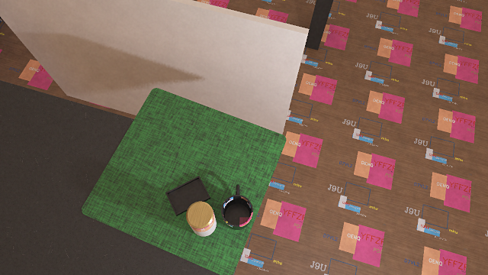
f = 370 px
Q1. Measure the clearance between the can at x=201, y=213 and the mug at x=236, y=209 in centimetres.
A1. 2 centimetres

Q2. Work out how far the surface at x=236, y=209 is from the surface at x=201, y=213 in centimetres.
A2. 15 centimetres

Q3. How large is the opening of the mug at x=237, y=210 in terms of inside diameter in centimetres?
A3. 7 centimetres

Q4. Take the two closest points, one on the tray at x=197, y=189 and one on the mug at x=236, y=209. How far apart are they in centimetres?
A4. 5 centimetres

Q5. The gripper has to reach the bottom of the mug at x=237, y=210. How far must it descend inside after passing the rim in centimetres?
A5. 7 centimetres

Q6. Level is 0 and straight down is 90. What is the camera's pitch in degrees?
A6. 66 deg

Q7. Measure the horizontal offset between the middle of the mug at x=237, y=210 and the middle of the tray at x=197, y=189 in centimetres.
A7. 15 centimetres

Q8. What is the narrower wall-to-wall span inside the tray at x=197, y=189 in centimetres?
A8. 6 centimetres

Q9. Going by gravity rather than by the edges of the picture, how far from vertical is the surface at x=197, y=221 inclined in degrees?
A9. 90 deg

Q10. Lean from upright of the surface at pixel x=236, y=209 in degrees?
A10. 90 deg

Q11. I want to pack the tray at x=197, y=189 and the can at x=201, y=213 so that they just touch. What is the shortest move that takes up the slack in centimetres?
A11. 2 centimetres

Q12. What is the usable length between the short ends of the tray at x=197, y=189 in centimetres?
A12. 10 centimetres

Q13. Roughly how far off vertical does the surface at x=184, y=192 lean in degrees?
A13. 90 deg

